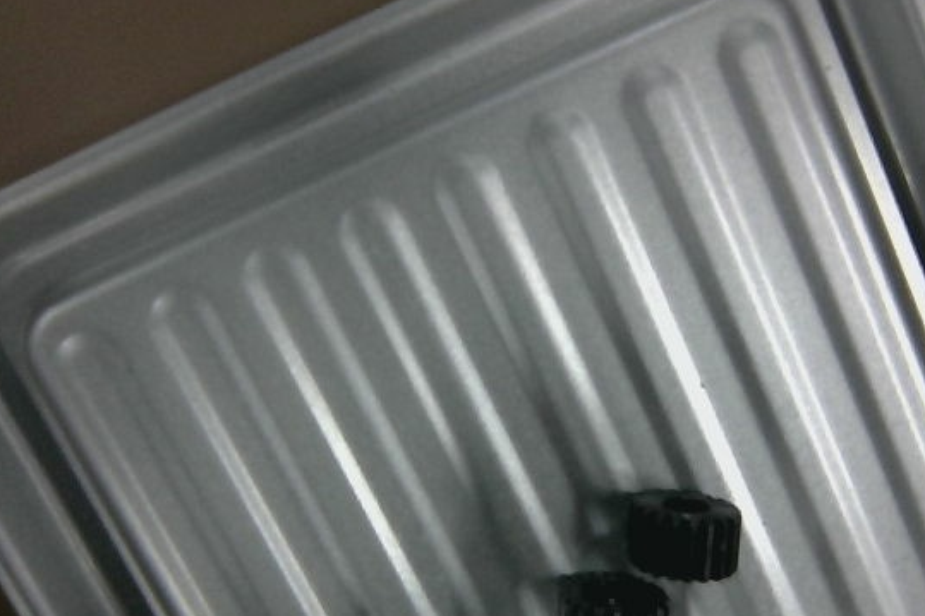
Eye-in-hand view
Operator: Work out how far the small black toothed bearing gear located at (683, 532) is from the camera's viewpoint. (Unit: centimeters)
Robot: 14.7cm
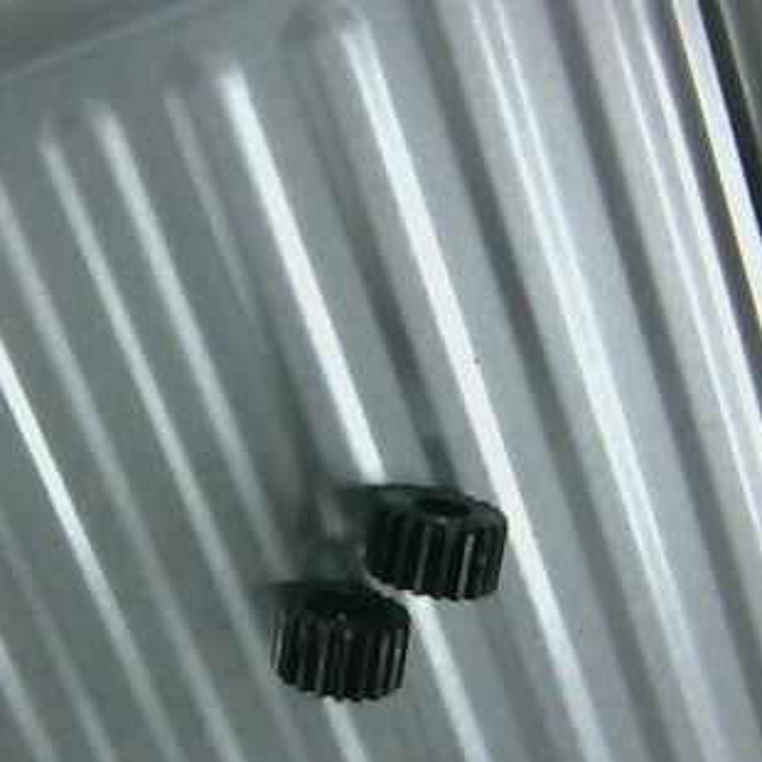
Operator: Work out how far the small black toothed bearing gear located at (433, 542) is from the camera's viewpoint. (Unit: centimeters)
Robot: 17.5cm
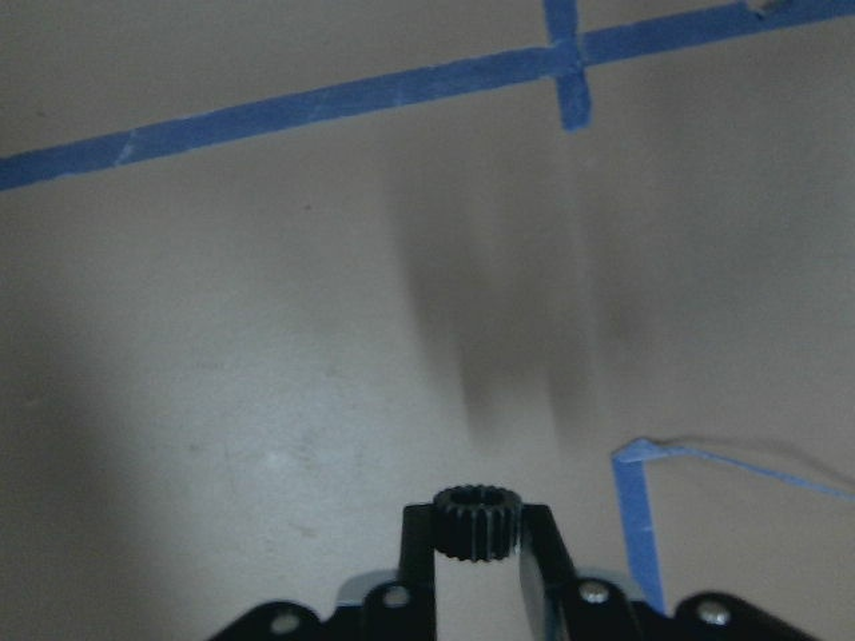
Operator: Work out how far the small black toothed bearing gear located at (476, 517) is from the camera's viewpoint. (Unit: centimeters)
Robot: 14.8cm
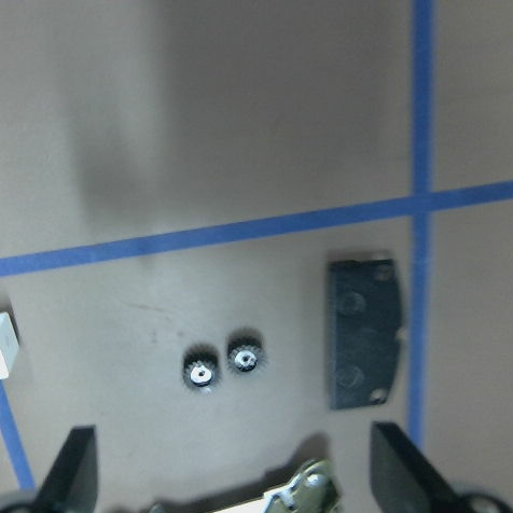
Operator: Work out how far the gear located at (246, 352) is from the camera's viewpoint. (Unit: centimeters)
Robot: 27.9cm
